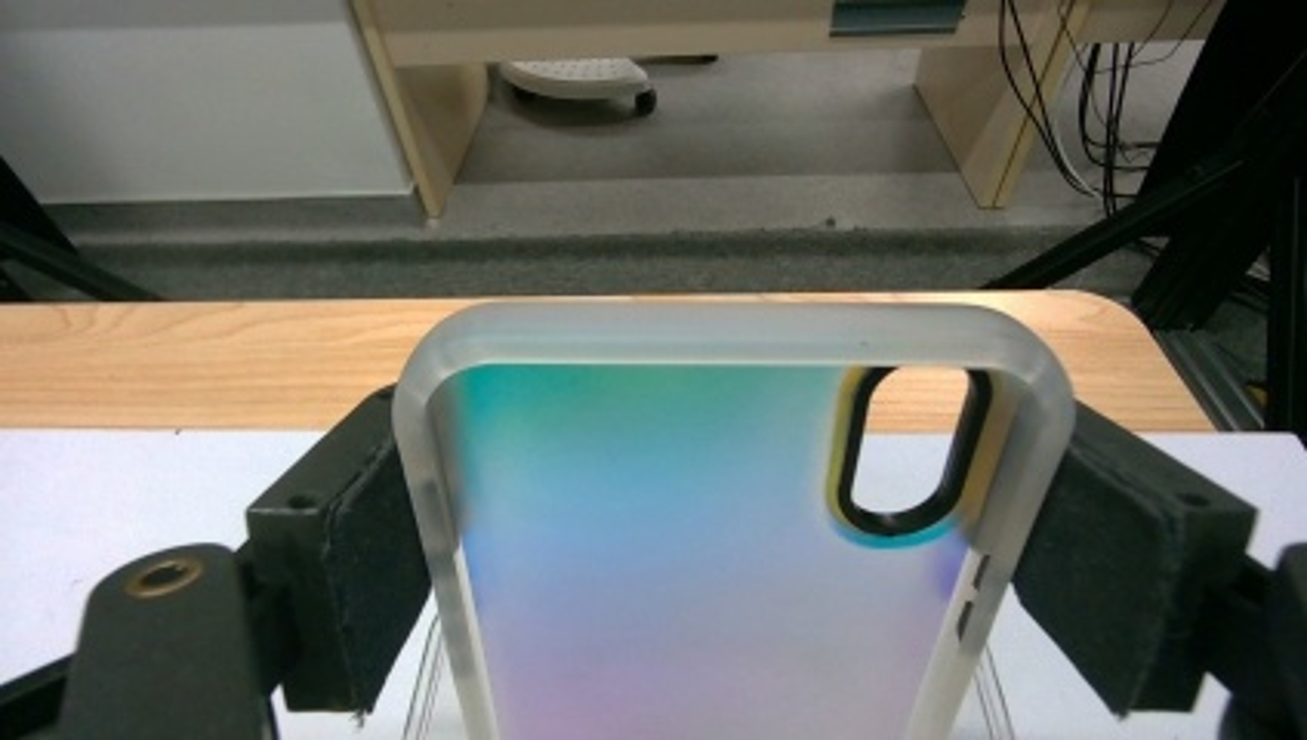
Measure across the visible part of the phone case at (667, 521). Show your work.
Physical size ≈ 6.6 cm
Endpoints: (420, 521), (1031, 521)
Size in the image = 1031 - 420 = 611 px
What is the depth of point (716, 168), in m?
1.535
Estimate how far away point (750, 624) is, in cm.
8.3
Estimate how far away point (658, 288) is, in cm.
127.5
